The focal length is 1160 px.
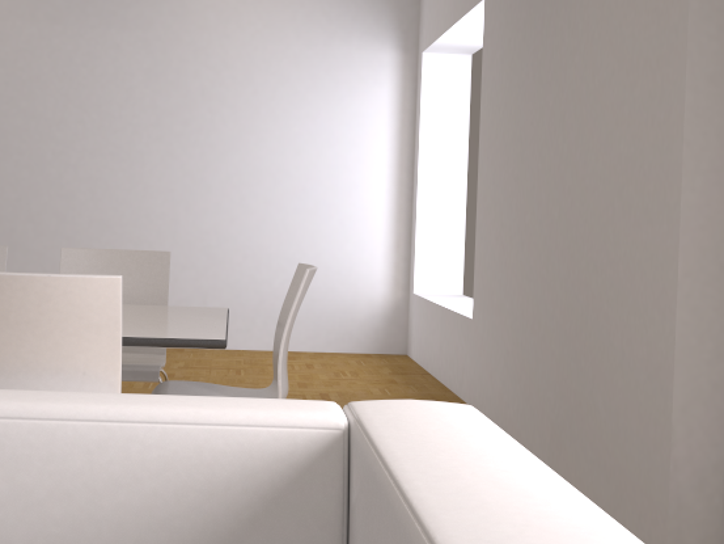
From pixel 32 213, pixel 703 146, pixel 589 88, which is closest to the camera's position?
pixel 703 146

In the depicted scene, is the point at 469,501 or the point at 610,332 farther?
the point at 610,332

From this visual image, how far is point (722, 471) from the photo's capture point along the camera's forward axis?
3.90m

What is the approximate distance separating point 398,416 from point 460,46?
25.4 ft

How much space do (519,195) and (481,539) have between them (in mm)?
5183

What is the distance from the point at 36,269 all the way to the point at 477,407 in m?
4.16

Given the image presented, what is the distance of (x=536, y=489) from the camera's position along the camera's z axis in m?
1.08

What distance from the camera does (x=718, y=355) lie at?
3878 millimetres

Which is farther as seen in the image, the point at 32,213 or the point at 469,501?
the point at 32,213

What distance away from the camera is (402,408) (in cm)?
150

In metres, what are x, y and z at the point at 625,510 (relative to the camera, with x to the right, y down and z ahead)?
(0.95, 0.86, 4.30)

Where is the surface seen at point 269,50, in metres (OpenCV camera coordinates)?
(-0.76, -1.80, 9.38)

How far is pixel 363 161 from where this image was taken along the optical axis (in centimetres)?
950

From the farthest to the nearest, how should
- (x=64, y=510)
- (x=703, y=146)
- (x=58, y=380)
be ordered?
(x=703, y=146) → (x=58, y=380) → (x=64, y=510)

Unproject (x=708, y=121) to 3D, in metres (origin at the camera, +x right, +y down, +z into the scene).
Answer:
(1.13, -0.49, 3.84)

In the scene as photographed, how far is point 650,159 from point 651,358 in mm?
698

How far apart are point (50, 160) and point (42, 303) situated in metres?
6.54

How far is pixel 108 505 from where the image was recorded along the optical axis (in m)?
1.38

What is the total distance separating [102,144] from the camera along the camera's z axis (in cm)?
927

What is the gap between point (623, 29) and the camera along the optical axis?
444 cm

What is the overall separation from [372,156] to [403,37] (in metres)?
1.01

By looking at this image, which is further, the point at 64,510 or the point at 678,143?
the point at 678,143

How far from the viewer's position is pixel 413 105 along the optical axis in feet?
31.3
